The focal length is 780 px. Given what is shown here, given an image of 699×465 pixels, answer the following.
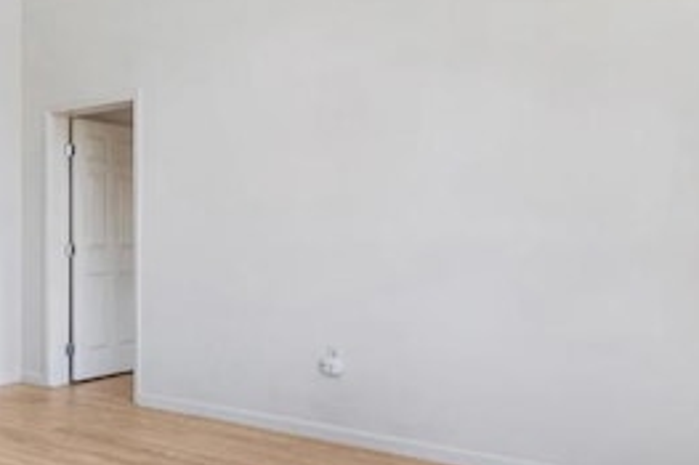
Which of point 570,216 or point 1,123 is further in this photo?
point 1,123

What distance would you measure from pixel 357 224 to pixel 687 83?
1490 mm

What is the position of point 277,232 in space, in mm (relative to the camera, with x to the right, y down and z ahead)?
(-408, 0, 4296)

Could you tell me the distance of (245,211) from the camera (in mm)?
4395

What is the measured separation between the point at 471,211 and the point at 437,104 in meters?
0.52

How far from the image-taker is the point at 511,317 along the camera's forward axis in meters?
3.72

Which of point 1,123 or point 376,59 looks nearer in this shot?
point 376,59

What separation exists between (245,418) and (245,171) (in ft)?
4.56

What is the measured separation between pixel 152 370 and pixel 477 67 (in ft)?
8.41

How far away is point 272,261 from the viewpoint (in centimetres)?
432

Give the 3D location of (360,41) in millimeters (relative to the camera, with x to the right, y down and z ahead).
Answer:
(25, -960, 4056)

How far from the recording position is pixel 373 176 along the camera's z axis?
402cm

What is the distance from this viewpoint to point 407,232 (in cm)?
394

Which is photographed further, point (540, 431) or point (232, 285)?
point (232, 285)

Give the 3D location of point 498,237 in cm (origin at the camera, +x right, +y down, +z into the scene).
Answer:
(62, 2, 374)

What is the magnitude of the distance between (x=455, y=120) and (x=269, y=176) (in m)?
1.05

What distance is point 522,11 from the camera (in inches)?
145

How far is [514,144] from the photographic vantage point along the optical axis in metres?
3.71

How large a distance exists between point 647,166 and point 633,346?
0.72m

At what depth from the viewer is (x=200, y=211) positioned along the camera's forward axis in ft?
14.9

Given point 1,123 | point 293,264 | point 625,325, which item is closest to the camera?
point 625,325

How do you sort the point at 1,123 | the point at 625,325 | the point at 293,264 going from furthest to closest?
1. the point at 1,123
2. the point at 293,264
3. the point at 625,325

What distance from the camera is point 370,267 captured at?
404 centimetres
